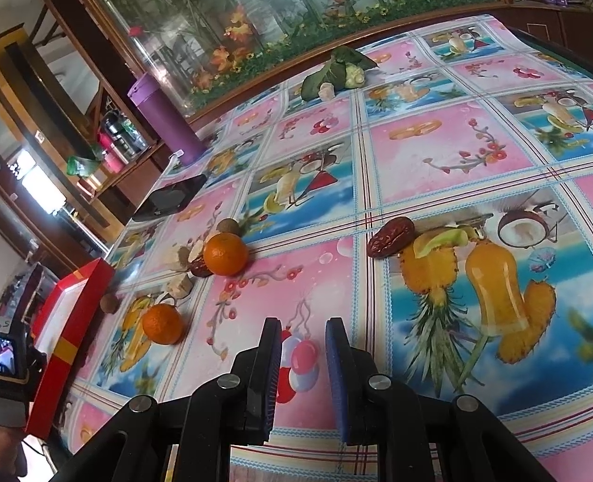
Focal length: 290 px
which is deeper pixel column 496, row 263 or pixel column 370, row 114 -> pixel column 370, row 114
Range to pixel column 279, row 135, in cm? Number only. -> 40.9
How far off is pixel column 178, row 203 from whoever took this picture, in cm? Number only. -> 39.6
Tell me the distance between the camera and pixel column 389, row 79. Answer in cm. Number only. -> 38.5
From where this photo was taken, how far away is pixel column 169, row 139, in cm? Number only. -> 53.9
distance from camera to pixel column 457, row 350, in cm? Number only. -> 11.0
